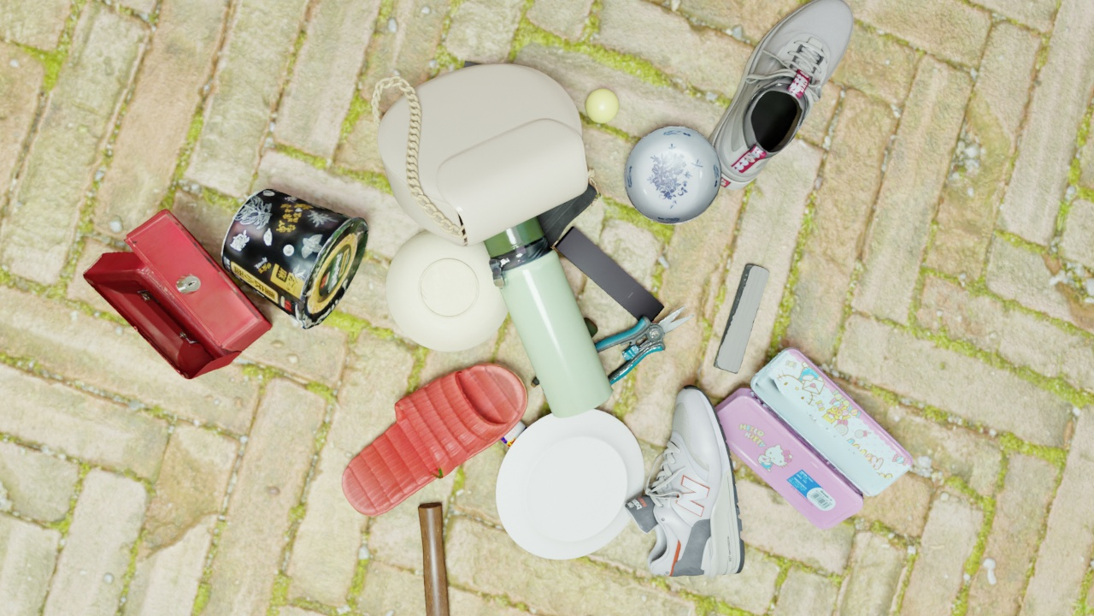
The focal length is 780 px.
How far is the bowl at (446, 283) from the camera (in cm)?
90.2
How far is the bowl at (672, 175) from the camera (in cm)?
93.5
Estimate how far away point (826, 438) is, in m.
0.929
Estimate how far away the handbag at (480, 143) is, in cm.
83.8
